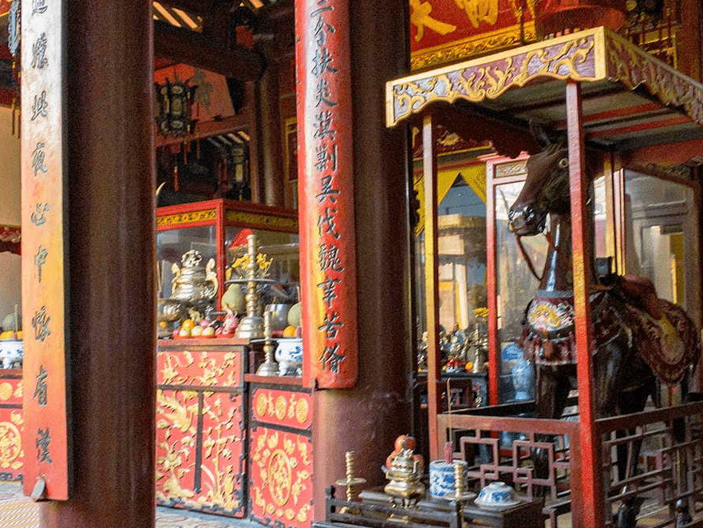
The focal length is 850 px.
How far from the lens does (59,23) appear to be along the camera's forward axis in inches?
103

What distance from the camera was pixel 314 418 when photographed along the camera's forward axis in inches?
144

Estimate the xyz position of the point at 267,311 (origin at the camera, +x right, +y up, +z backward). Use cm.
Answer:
(-55, -31, -558)

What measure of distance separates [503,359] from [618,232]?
1.53 meters

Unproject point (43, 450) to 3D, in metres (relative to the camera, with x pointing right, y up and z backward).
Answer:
(-0.92, -0.56, -2.53)

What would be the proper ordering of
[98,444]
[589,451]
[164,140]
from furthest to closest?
[164,140] → [589,451] → [98,444]

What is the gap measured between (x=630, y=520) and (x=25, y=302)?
9.27 ft

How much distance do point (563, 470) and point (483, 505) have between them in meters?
0.64

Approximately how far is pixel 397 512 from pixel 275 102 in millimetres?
7136

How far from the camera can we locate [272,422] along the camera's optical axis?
4772 mm

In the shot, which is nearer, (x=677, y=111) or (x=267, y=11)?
(x=677, y=111)

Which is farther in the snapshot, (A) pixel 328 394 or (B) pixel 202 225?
(B) pixel 202 225

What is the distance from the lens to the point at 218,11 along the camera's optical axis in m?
8.77

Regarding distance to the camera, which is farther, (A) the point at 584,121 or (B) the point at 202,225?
(B) the point at 202,225

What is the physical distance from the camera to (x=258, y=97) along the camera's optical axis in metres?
9.43

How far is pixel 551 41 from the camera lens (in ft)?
9.85

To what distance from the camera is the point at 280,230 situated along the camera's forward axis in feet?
30.1

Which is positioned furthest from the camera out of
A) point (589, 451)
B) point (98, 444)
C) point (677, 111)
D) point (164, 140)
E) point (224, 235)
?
point (164, 140)

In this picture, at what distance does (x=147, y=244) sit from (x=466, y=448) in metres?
2.26

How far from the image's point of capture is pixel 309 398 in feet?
14.4

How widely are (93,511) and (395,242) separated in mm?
1669

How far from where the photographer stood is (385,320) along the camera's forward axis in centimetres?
356

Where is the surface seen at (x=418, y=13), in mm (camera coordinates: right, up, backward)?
(629, 2323, -8036)
